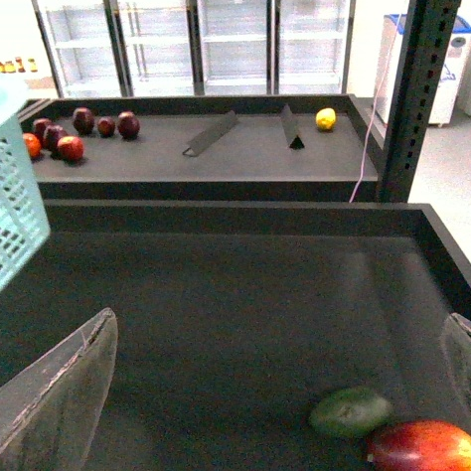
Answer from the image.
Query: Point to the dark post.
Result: [421, 93]
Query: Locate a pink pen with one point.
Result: no pink pen in this image
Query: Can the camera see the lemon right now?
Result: yes
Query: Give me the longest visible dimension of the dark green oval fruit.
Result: 9cm
